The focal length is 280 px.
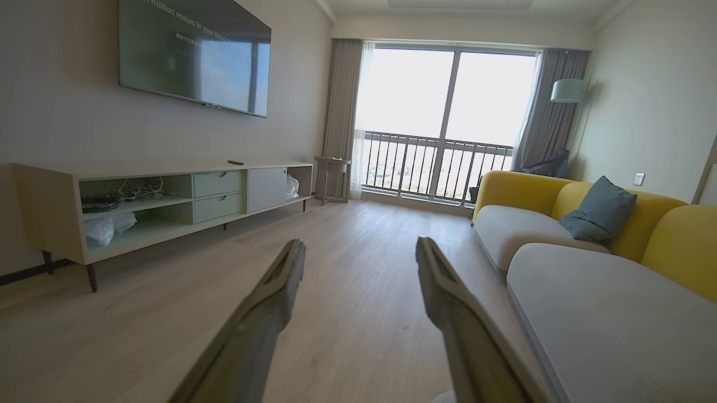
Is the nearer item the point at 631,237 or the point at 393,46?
the point at 631,237

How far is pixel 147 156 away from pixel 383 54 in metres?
3.019

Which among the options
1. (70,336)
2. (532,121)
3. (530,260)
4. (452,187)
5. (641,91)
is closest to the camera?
(70,336)

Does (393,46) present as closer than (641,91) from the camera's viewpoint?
No

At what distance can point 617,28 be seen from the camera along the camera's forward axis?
2299 millimetres

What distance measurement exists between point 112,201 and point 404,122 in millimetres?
3147

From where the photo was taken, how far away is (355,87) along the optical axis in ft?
11.602

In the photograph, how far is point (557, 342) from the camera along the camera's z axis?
87.3 cm

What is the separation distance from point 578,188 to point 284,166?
229.9 centimetres

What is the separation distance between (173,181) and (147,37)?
758 millimetres

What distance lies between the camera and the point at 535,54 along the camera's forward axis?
3.045 metres

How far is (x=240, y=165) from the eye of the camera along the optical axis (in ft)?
6.150

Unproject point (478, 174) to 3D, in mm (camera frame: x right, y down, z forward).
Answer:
(1541, -335, 3515)

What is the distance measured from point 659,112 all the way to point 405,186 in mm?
2509

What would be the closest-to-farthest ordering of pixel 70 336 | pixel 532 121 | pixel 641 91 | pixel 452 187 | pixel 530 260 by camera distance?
pixel 70 336, pixel 530 260, pixel 641 91, pixel 532 121, pixel 452 187

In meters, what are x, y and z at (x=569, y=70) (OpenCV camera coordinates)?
(2.261, -1.386, 2.877)

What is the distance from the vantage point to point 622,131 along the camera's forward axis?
2.054 metres

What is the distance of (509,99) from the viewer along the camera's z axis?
324.1cm

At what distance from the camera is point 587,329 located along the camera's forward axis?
758 millimetres

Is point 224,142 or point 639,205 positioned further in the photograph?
point 224,142

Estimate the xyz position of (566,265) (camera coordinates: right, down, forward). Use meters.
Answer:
(0.852, 0.262, 1.113)

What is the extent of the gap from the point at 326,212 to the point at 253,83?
1.396 meters

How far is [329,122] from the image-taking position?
370.5 cm
